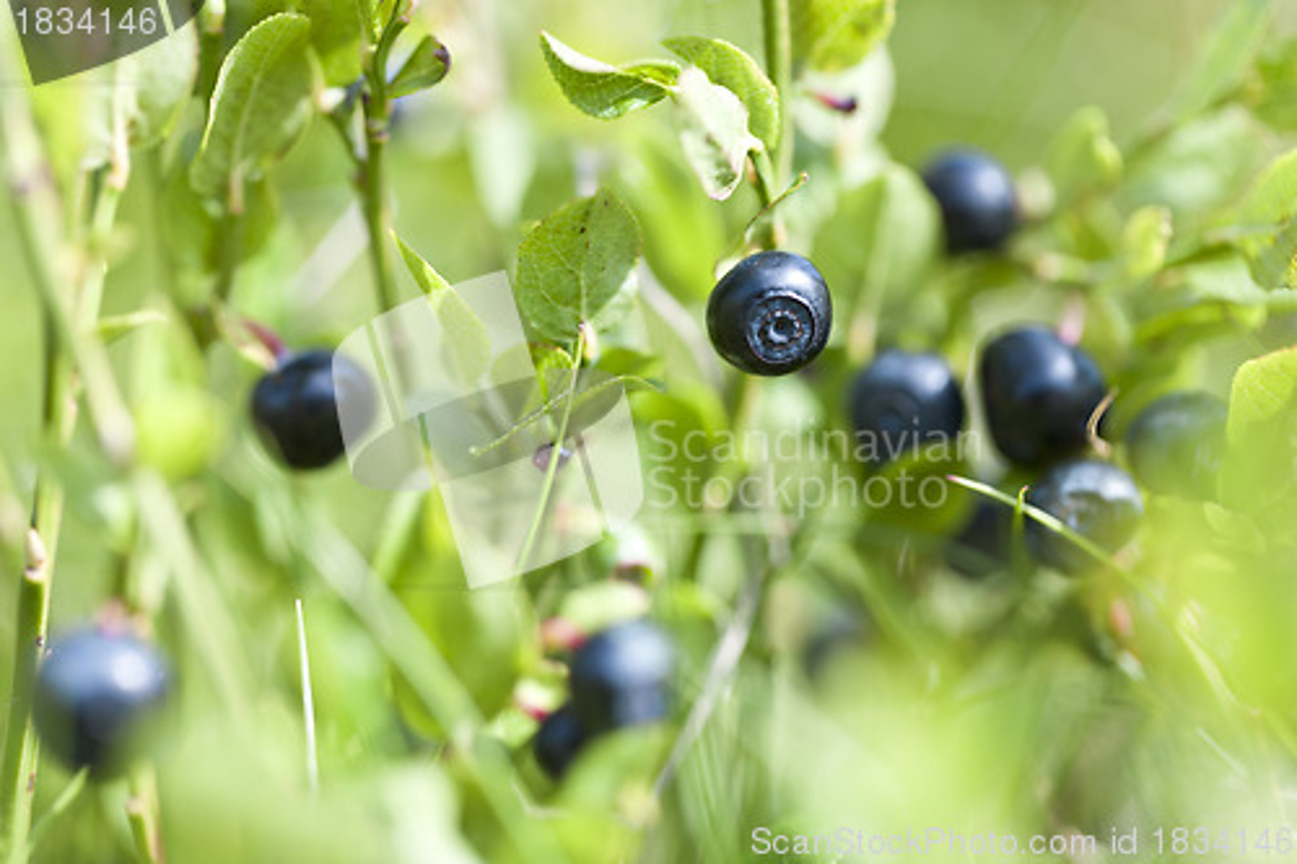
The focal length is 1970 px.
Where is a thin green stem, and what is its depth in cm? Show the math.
Pixel: (380, 164)
Opposite edges: (380, 307), (392, 19)
Size in the image = sqrt((392 - 380)^2 + (307 - 19)^2) = 288 px
Actual size ≈ 1.7 cm
Depth = focal length * actual size / size in the image = 1970 * 1.7 / 288 = 11.6 cm
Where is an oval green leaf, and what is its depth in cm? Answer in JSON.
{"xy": [577, 265], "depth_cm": 11.2}
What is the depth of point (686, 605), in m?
0.137
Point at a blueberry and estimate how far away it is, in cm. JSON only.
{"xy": [99, 699], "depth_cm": 11.8}
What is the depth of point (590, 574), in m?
0.140
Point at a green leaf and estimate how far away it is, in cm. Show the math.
Pixel: (255, 105)
Opposite edges: (214, 193), (297, 16)
Size in the image = sqrt((297 - 214)^2 + (193 - 16)^2) = 195 px
Actual size ≈ 1.2 cm
Depth = focal length * actual size / size in the image = 1970 * 1.2 / 195 = 12.1 cm
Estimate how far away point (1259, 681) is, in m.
0.117
